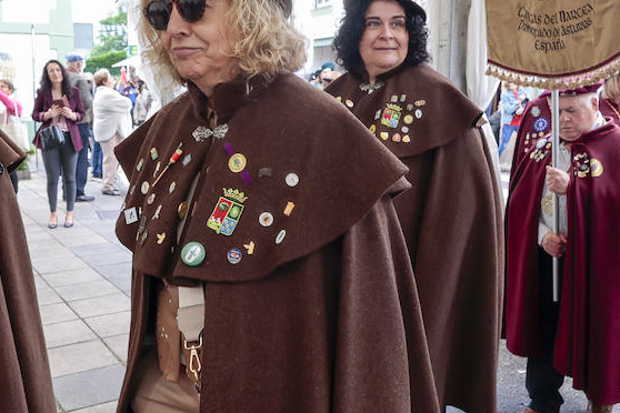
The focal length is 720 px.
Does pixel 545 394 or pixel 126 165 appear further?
pixel 545 394

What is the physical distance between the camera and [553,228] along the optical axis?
3.84 meters

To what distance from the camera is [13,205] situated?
2.32 metres

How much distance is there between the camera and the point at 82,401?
405 centimetres

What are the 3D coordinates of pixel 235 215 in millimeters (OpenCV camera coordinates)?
(-168, 19, 1565)

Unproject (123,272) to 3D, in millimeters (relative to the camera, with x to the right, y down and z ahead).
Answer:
(-1755, 612, 6647)

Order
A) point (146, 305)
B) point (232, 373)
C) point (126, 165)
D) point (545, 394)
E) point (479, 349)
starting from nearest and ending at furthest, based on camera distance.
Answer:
point (232, 373), point (146, 305), point (126, 165), point (479, 349), point (545, 394)

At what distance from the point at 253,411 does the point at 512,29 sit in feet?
8.71

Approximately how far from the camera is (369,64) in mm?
3557

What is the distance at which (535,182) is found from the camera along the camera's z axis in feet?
13.2

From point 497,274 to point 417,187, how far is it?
0.54 meters

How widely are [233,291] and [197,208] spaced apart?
0.22 m

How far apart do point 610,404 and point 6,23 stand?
64.1ft

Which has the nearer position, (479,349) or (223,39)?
(223,39)

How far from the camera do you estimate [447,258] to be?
3.22m

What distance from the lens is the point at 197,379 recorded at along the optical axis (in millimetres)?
1658

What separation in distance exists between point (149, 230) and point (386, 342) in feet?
2.04

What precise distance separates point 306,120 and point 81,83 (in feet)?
27.7

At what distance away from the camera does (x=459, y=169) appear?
10.7 feet

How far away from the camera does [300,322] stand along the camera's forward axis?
1537 mm

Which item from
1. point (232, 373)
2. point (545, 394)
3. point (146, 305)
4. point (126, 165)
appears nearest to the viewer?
point (232, 373)

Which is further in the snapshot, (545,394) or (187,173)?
(545,394)

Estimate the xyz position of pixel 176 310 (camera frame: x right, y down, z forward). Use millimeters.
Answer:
(-322, 245, 1701)
